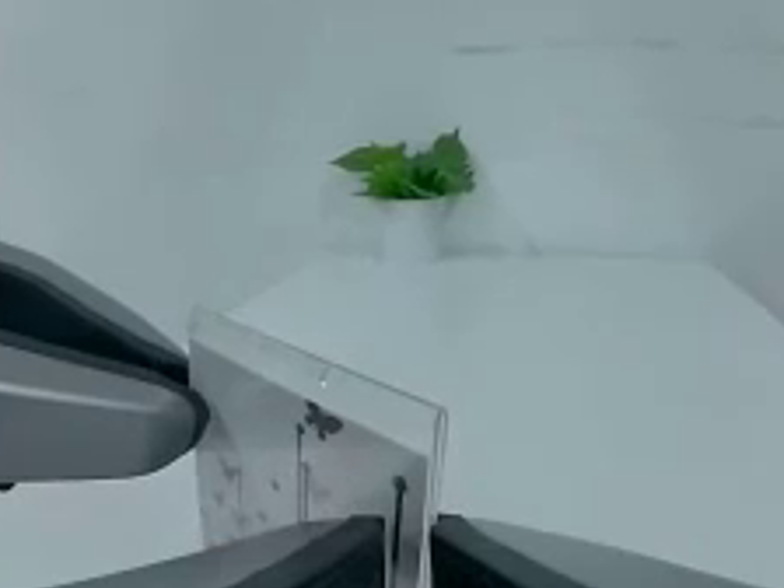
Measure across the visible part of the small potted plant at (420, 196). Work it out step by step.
True size ~ 15.3 cm
Edge pixels: (395, 146), (443, 243)
Size in pixels = sqrt((443 - 395)**2 + (243 - 146)**2) = 108 px
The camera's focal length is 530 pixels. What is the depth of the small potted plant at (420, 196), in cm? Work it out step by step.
Depth = focal length * true size / size in pixels = 530 * 15.3 / 108 = 75.1 cm
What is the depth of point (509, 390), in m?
0.421
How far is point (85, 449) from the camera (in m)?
0.121
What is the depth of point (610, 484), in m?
0.307
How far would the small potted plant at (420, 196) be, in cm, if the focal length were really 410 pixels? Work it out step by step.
Depth = focal length * true size / size in pixels = 410 * 15.3 / 108 = 58.1 cm
